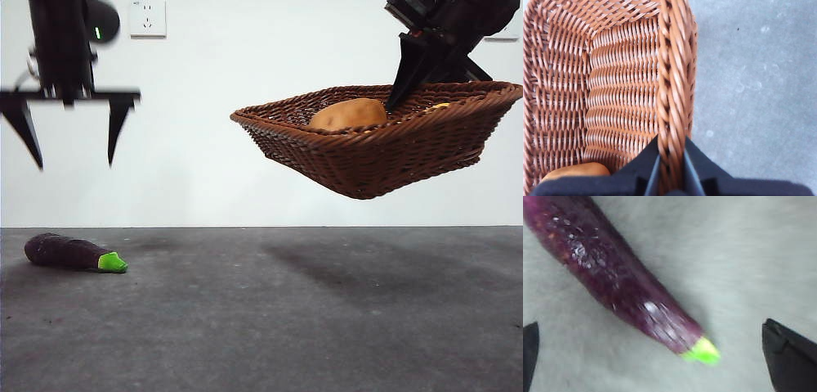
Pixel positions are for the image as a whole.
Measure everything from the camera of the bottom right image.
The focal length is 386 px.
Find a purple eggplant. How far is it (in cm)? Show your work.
Position in the image: (607, 271)
Opposite edges: (592, 295), (636, 257)
Apparent size = sqrt((636 - 592)^2 + (295 - 257)^2) = 58 px
True size ≈ 3.8 cm
Distance from the camera = focal length * true size / apparent size = 386 * 3.8 / 58 = 25.3 cm
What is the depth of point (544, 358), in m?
0.278
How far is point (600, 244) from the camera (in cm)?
23.9
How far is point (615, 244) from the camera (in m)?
0.241
